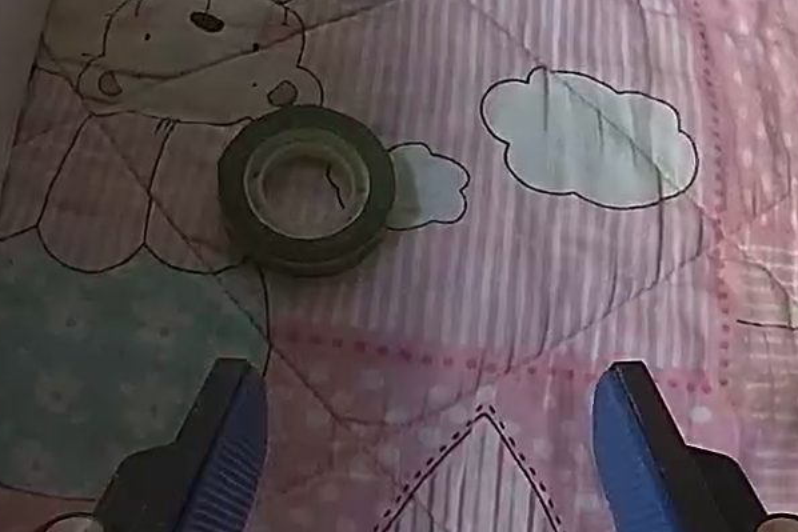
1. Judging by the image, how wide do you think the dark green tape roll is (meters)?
0.048 m.
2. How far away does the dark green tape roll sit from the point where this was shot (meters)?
0.230 m.
